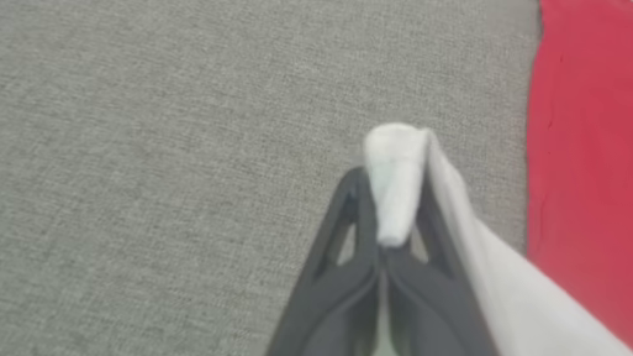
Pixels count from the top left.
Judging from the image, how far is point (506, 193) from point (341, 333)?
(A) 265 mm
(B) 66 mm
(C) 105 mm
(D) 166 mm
D
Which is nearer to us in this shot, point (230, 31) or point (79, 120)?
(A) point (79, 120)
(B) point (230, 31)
A
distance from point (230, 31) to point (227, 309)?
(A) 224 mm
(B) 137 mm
B
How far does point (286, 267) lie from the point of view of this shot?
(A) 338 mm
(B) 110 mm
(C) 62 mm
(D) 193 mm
D
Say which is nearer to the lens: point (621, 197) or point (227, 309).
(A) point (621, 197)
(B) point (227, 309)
B
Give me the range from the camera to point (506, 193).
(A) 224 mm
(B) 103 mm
A
